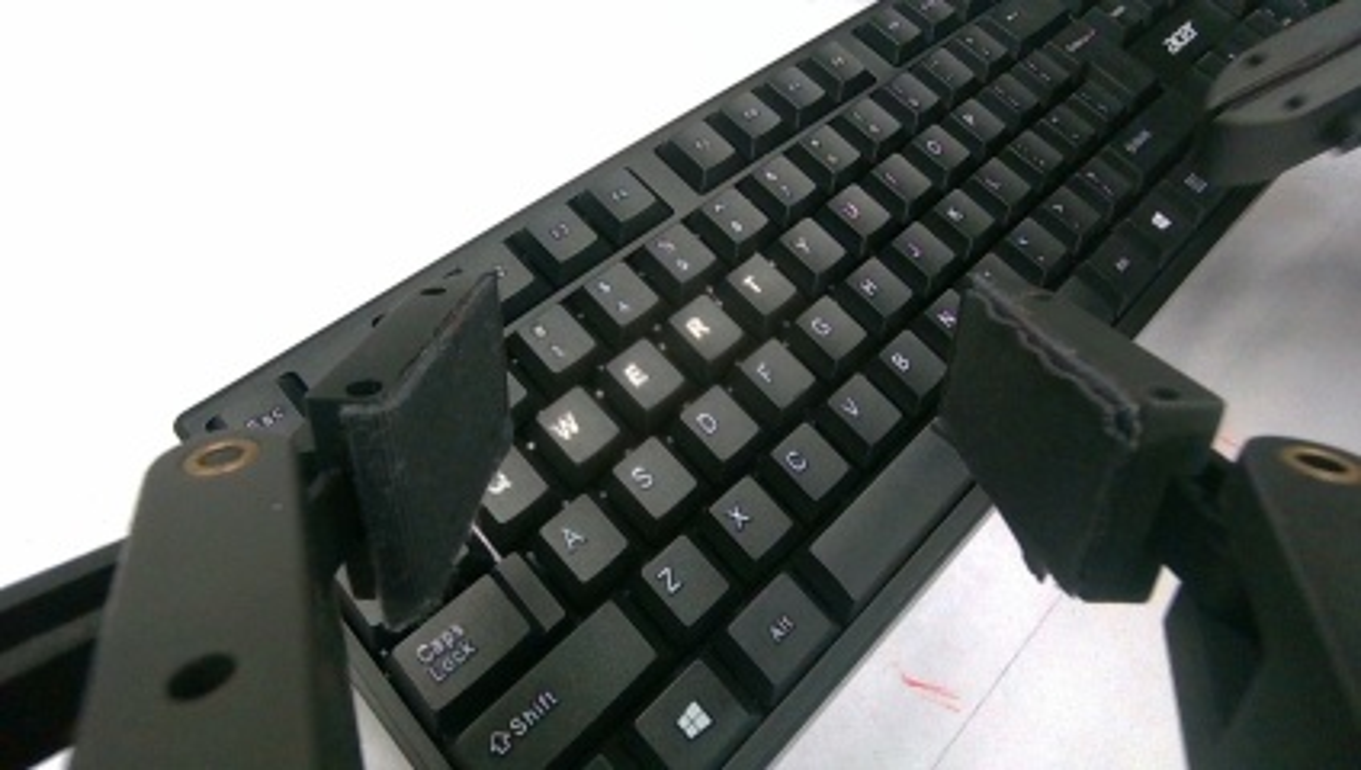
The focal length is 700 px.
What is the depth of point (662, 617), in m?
0.134
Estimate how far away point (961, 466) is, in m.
0.158
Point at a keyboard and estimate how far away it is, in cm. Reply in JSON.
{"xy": [733, 505], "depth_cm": 14.4}
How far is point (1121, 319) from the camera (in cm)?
18.7
